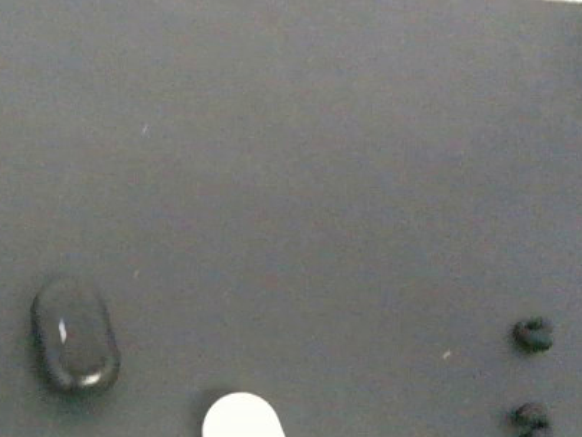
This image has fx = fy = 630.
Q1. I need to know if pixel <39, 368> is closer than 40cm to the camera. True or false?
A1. true

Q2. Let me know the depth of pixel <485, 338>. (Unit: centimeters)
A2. 43.4cm, roughly.

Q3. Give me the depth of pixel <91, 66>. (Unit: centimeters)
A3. Roughly 44.5cm.

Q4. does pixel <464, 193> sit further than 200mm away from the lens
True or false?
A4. true

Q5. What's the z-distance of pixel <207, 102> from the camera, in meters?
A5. 0.467m.

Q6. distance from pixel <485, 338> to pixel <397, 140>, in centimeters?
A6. About 17.3cm, straight-line.

